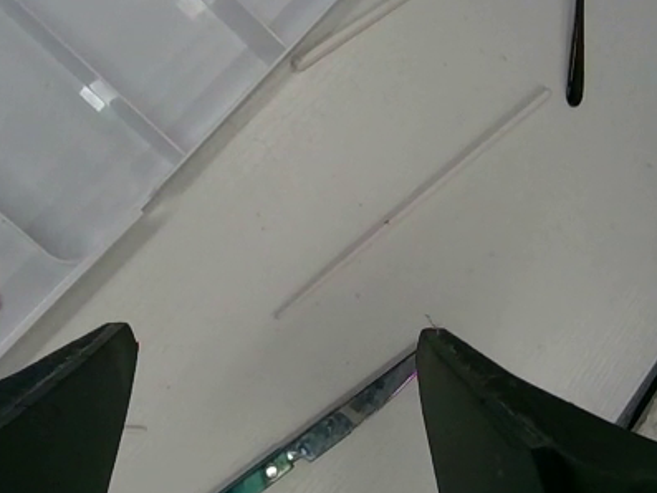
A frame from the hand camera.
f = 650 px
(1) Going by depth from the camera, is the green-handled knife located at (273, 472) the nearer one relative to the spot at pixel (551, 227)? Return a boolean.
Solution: true
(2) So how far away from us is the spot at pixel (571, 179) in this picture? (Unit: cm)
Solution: around 43 centimeters
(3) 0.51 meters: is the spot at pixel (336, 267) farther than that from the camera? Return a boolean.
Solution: false
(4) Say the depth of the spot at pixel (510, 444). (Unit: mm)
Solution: around 87 millimeters
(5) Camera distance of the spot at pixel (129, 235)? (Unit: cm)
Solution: around 34 centimeters
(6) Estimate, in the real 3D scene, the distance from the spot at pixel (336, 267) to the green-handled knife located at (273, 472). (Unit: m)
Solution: around 0.12 meters
